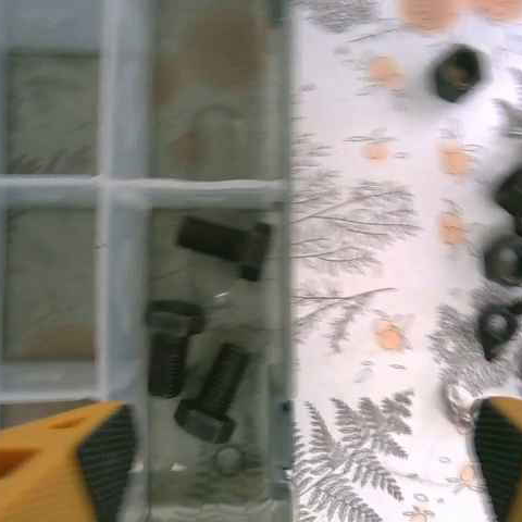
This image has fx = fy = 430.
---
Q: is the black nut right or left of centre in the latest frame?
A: right
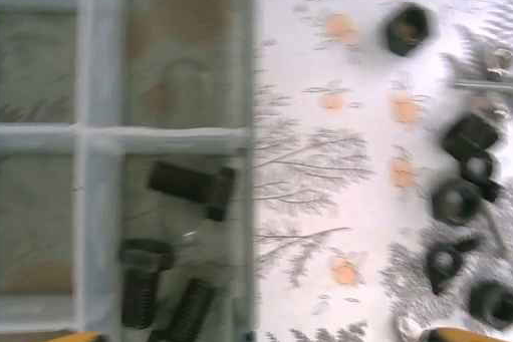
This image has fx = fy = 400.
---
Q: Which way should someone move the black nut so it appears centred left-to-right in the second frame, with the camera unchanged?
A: left
